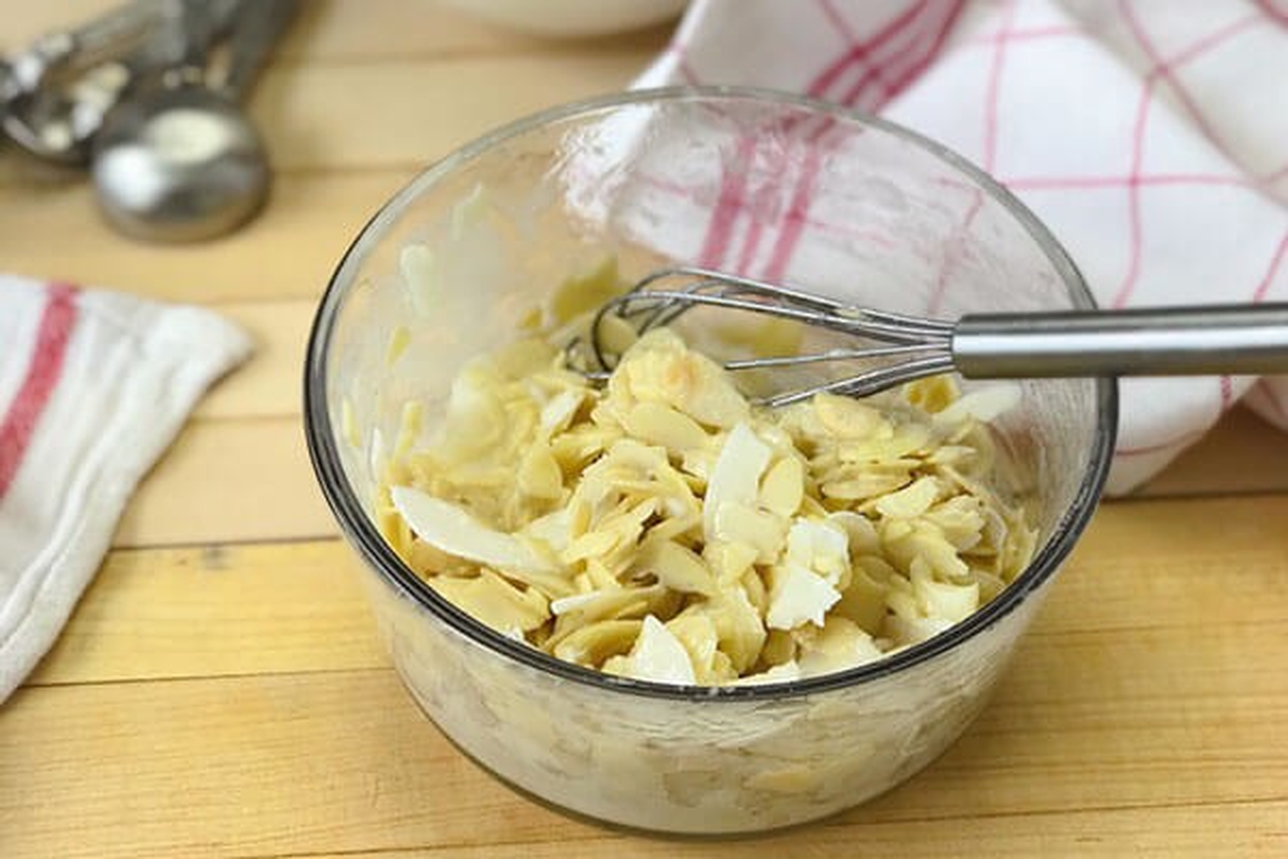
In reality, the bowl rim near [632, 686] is 16.9 cm wide.
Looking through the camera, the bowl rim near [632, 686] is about 47.0 cm away.
